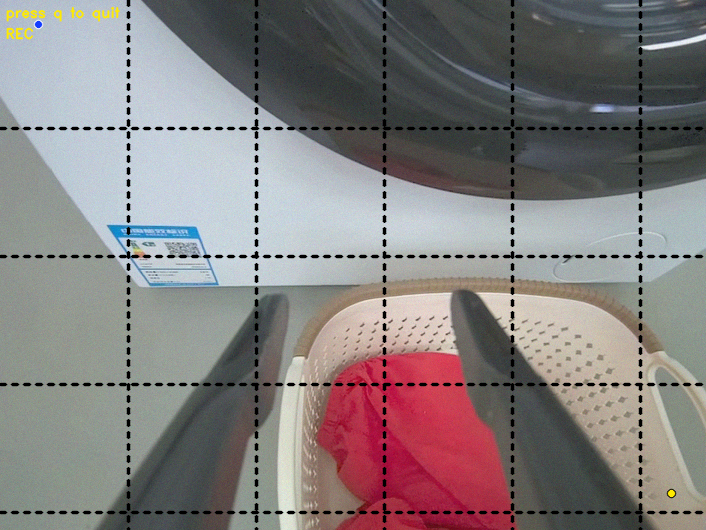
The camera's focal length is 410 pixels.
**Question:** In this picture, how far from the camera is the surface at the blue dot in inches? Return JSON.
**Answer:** {"estimate_in": 7.8}

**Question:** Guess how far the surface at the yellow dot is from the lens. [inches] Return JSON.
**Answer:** {"estimate_in": 11.7}

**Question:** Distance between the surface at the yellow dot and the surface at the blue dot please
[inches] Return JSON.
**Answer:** {"estimate_in": 19.6}

